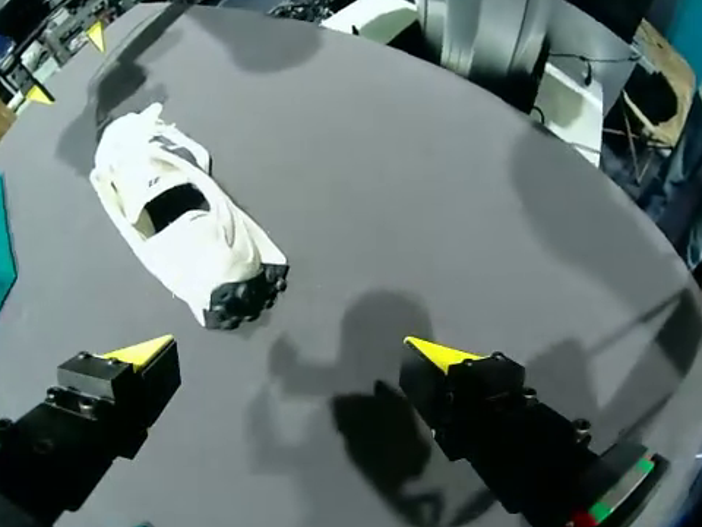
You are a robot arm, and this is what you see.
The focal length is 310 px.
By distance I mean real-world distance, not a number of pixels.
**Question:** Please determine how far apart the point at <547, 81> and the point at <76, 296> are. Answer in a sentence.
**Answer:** The actual distance between the point at <547, 81> and the point at <76, 296> is close to 107.8 cm.

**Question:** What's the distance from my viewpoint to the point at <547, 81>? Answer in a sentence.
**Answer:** Along the camera's viewing axis, the point at <547, 81> is 61.2 cm out.

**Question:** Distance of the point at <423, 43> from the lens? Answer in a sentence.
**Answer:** The point at <423, 43> appears at a camera distance of 64.3 cm.

